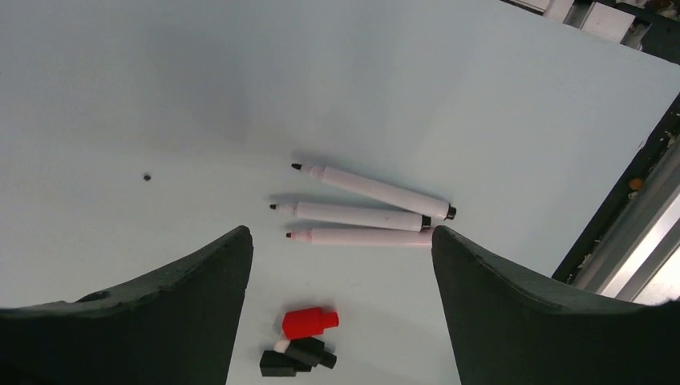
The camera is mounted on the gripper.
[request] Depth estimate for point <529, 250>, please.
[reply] 19.1 cm
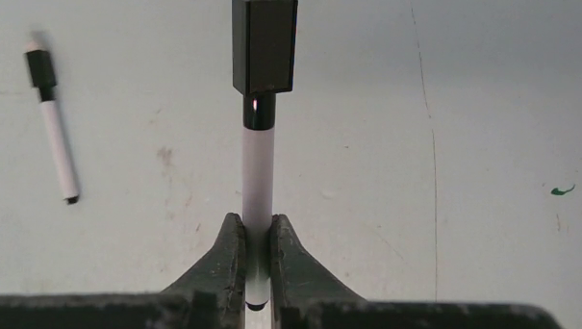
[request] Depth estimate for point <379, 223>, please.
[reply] 25.8 cm
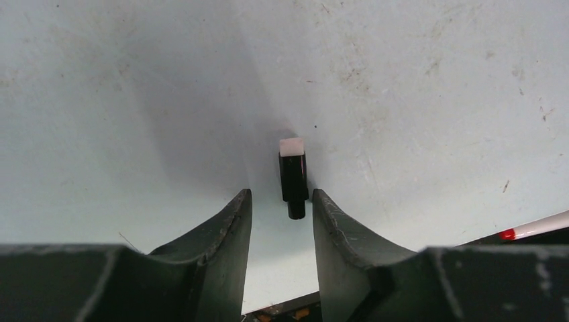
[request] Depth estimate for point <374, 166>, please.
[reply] 14.8 cm
